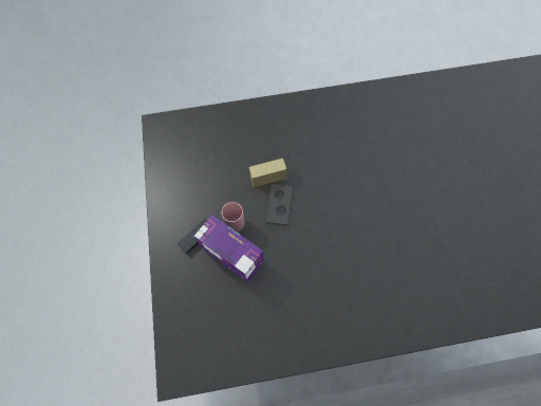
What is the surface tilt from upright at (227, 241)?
90 degrees.
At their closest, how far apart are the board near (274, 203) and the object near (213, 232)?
8 centimetres.
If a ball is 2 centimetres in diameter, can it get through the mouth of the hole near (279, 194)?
Yes.
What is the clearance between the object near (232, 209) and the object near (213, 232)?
1 centimetre.
